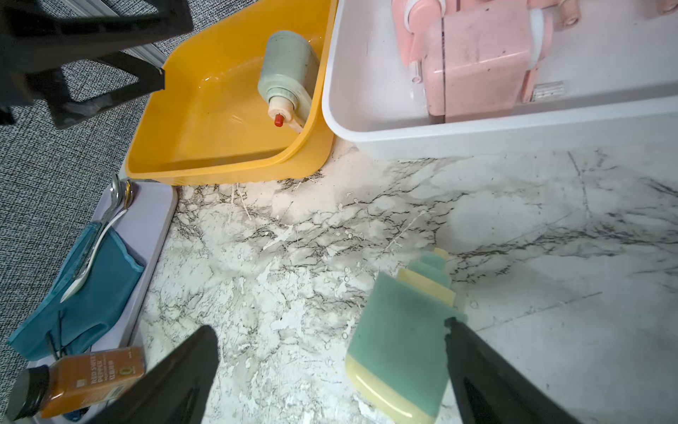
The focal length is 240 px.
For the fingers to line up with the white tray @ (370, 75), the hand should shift 1.8 inches right.
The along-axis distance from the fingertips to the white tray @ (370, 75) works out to 10.0 inches.
